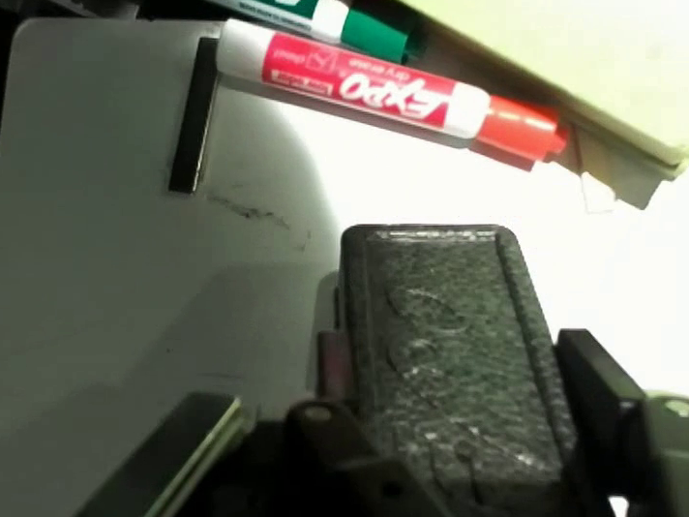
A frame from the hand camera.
estimated width of the red marker @ (350, 79) - 0.7 in
length of the red marker @ (350, 79) - 4.7 in
camera-to-red marker @ (350, 79) distance - 9.2 in
